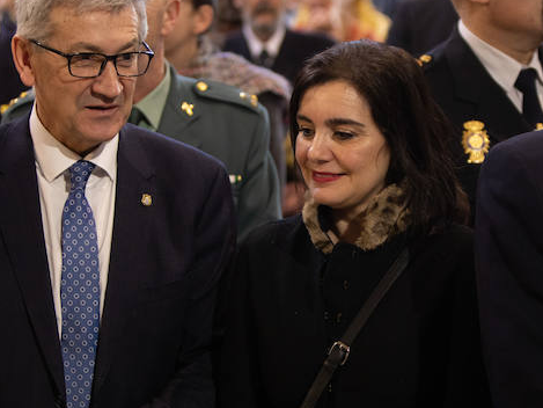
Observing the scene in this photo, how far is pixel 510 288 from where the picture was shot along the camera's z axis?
214 cm

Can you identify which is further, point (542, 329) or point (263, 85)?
point (263, 85)

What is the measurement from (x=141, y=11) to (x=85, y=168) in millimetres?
334

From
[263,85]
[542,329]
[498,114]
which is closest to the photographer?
[542,329]

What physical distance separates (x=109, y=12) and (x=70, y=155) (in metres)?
0.29

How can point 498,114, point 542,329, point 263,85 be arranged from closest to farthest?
point 542,329 → point 498,114 → point 263,85

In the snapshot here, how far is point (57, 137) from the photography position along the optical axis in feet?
7.79

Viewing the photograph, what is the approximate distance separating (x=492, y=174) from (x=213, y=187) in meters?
0.59

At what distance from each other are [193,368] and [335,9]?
14.3ft

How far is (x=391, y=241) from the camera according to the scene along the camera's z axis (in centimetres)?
240

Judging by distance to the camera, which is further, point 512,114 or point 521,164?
point 512,114

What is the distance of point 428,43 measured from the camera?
4.75 metres

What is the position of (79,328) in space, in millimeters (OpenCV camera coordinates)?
(-363, 236, 2294)

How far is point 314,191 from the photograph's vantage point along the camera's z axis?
7.88 ft

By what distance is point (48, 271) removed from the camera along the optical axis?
2274mm

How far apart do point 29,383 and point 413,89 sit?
958 mm

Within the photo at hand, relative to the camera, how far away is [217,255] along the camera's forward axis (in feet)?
7.96

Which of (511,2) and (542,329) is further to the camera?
(511,2)

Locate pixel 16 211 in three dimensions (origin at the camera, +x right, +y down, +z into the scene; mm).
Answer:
(-482, 14, 2302)

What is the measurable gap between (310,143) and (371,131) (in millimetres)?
126

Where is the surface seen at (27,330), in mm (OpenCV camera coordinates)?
(-453, 236, 2257)

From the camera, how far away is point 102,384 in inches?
89.6

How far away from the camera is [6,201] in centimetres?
231
